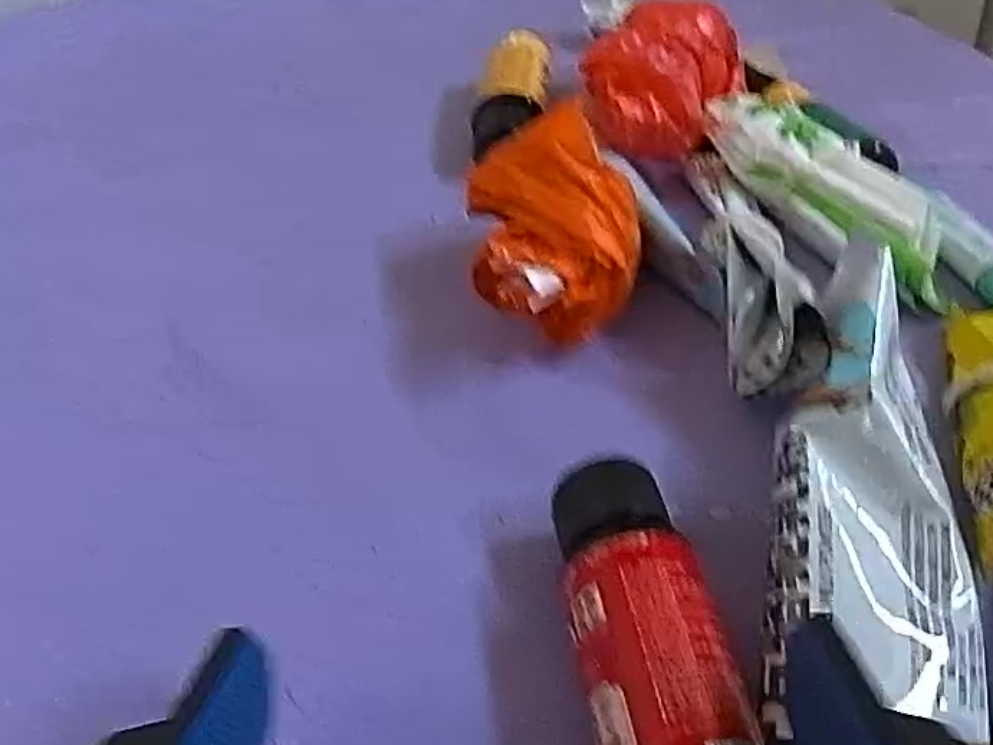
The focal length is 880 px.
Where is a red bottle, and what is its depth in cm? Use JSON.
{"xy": [664, 675], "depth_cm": 11.9}
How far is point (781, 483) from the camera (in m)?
0.149
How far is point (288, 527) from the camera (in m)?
0.161
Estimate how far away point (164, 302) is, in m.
0.211
